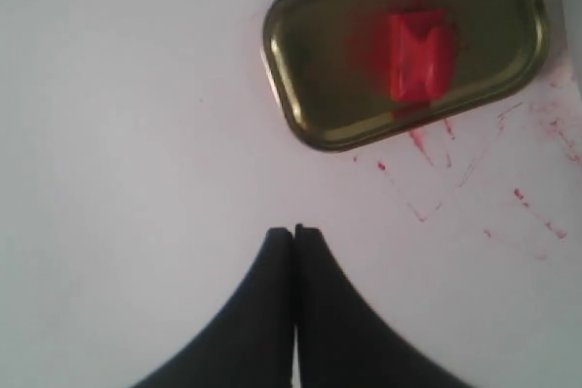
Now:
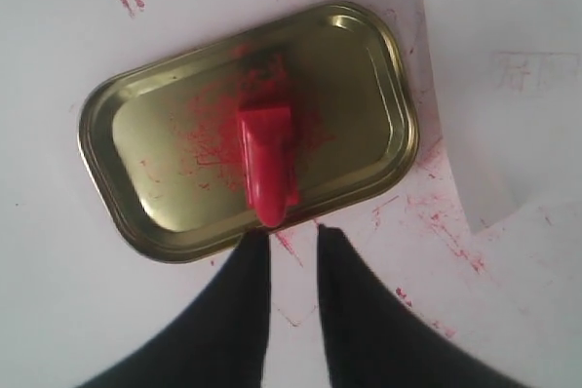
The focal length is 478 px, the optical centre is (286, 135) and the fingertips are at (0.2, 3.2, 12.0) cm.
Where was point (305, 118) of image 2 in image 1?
[447, 27]
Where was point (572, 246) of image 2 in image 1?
out of view
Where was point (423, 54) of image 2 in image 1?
out of view
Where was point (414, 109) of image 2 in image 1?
[545, 20]
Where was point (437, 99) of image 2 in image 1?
[564, 13]
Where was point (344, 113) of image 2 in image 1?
[481, 23]
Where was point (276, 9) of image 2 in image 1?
out of view
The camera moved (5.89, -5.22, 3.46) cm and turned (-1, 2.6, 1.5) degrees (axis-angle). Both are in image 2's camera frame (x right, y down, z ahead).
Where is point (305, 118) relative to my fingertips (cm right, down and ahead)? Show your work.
Same point in image 1: (447, 27)
Lens distortion: small
Corrected for the turn = (447, 27) rotated by (1, -2.6, -1.5) degrees = (421, 16)
Disparity in x = 421 − 305 = 116 px
Pixels from centre = 421 − 286 = 135 px
Depth = (focal length × move right − pixels from centre × move ahead) ÷ disparity = (478 × 5.89 − 135 × 3.46) ÷ 116 = (2815.42 − 467.1) ÷ 116 = 2348.32 ÷ 116 = 20.2 cm
Right of the camera = (x − centre x) × depth ÷ focal length = (305 − 286) × 20.2 ÷ 478 = 0.8 cm
Down from the camera = (y − centre y) × depth ÷ focal length = (118 − 135) × 20.2 ÷ 478 = -0.7 cm
From the fingertips = (right, down, depth) − fingertips = (0.8, -0.7, 20.2) − (0.2, 3.2, 12.0) = (0.6, -3.9, 8.2) cm
Would closing now pinch that exact spot? no
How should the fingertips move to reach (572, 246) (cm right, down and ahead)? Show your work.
Same point in image 1: out of view, so can't triangulate
Depth ≈ 23.4 cm
Right of the camera ≈ 13.8 cm
Down from the camera ≈ 5.4 cm
From the fingertips = (right, down, depth) − fingertips = (13.8, 5.4, 23.4) − (0.2, 3.2, 12.0) = (13.6, 2.2, 11.4) cm
Would closing now pinch that exact spot? no
